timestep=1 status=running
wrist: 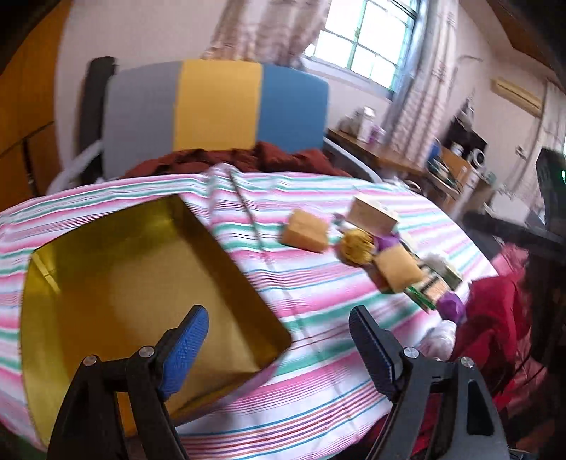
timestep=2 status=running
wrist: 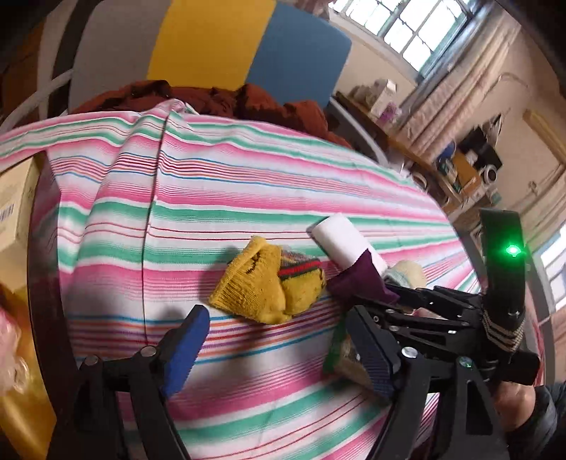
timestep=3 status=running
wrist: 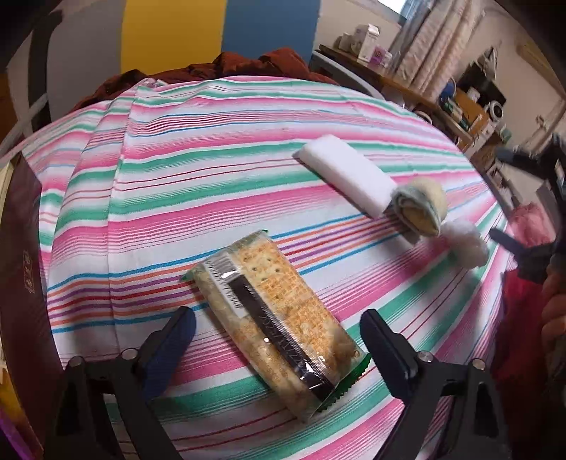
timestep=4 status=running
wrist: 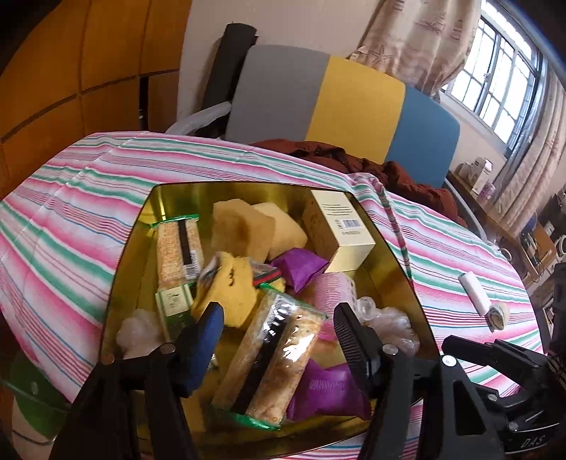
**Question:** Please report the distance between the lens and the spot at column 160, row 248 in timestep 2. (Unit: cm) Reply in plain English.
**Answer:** The spot at column 160, row 248 in timestep 2 sits about 15.5 cm away.

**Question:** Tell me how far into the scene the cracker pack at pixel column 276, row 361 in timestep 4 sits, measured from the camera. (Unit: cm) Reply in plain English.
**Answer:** It's about 13.4 cm away.

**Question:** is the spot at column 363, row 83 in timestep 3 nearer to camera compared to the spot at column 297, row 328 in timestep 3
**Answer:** no

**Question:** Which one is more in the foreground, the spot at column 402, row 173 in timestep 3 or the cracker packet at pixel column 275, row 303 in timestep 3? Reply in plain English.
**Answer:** the cracker packet at pixel column 275, row 303 in timestep 3

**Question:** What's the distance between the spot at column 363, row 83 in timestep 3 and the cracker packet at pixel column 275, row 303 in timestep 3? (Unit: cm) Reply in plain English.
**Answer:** roughly 71.6 cm

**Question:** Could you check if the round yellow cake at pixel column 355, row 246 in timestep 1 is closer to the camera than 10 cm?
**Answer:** no

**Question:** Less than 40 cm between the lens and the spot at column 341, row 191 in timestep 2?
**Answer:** yes

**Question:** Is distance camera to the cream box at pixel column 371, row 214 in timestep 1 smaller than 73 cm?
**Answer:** yes

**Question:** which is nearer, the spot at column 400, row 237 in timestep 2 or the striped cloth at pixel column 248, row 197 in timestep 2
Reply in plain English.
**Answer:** The striped cloth at pixel column 248, row 197 in timestep 2.

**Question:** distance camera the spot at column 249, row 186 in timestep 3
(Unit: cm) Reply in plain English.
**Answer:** Roughly 16.6 cm.

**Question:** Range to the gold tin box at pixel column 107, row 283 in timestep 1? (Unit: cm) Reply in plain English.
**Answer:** The depth is 21.7 cm.

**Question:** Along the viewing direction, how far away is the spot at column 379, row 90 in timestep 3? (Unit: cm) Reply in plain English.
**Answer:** 63.5 cm from the camera.

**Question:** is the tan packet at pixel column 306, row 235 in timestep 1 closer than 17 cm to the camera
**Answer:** no

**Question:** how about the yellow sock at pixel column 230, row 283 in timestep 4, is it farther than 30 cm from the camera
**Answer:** no

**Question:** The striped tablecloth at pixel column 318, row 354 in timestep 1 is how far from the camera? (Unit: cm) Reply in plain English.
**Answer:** 20.7 cm or so.

